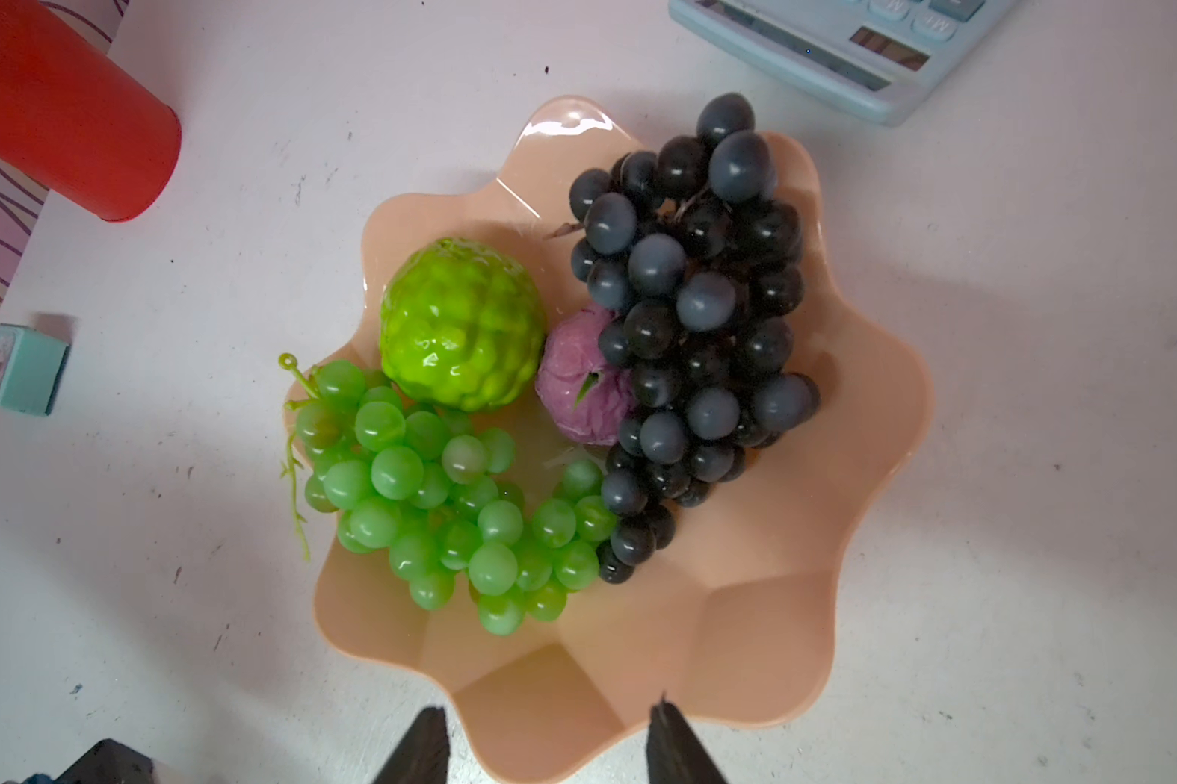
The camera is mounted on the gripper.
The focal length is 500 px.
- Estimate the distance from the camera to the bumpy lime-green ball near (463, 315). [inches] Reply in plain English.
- Approximately 7.7 in.
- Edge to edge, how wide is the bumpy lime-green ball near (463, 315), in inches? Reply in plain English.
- Just about 2.7 in.
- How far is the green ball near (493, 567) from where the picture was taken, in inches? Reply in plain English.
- It's about 7.2 in away.
